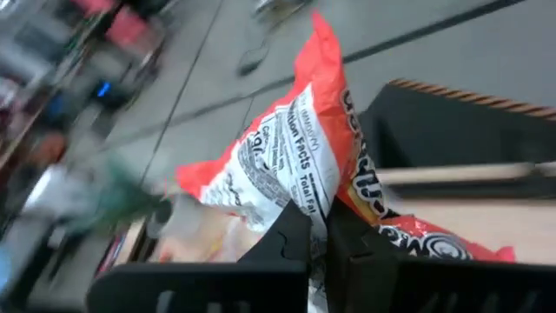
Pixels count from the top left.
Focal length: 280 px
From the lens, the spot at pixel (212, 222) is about 63.8 cm away.
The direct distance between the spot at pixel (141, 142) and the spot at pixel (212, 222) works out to 378.4 cm.
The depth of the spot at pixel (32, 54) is 456.8 cm.
